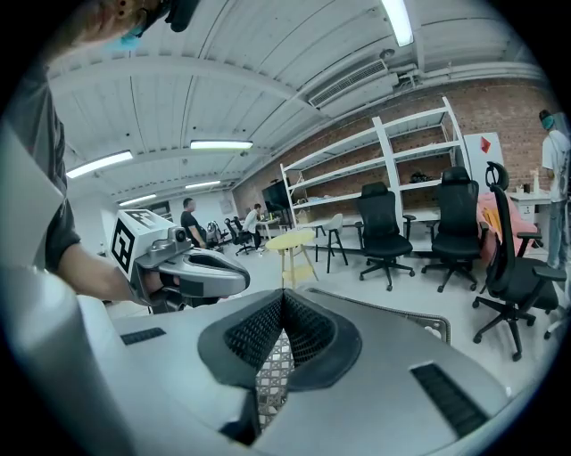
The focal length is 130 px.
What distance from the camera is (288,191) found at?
9.388 ft

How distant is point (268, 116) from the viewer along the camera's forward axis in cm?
216.3

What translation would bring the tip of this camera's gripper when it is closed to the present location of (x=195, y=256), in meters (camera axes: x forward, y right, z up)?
(0.069, -0.127, 0.006)

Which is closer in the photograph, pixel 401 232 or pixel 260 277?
pixel 401 232

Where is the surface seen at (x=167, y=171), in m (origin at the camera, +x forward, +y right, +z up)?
(2.884, -3.309, 1.500)

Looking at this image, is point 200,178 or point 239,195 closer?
point 200,178

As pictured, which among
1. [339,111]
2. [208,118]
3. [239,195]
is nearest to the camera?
[208,118]

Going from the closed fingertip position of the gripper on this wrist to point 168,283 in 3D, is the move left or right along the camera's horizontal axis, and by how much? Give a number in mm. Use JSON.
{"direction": "left", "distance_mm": 140}

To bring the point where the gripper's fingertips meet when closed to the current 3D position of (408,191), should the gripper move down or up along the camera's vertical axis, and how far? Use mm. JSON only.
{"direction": "up", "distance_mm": 598}

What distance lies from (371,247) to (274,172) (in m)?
3.395

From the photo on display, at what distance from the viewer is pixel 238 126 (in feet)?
7.376

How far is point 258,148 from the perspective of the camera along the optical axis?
11.251 ft

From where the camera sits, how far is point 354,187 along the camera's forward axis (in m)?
2.364

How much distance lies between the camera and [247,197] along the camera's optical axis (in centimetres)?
538.6

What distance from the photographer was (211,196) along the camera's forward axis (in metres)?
5.417

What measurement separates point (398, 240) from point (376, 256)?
15.00 inches

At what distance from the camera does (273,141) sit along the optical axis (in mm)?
3265

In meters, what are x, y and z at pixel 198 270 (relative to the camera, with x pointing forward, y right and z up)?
(0.138, -0.103, -0.053)

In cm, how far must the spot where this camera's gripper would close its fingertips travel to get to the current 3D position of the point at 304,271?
162.3

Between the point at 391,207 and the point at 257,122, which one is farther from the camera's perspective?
the point at 257,122

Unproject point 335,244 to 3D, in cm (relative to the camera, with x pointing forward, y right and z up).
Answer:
(250.4, 94.5, -37.5)

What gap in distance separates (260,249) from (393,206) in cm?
328.3

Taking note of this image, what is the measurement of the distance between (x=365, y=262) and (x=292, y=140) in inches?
123.51

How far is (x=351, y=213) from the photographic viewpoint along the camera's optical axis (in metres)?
2.529

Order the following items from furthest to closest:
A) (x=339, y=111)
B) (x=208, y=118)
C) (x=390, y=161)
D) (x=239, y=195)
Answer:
1. (x=239, y=195)
2. (x=339, y=111)
3. (x=208, y=118)
4. (x=390, y=161)

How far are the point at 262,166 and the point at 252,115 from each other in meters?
2.083

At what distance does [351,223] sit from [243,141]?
252.5 centimetres
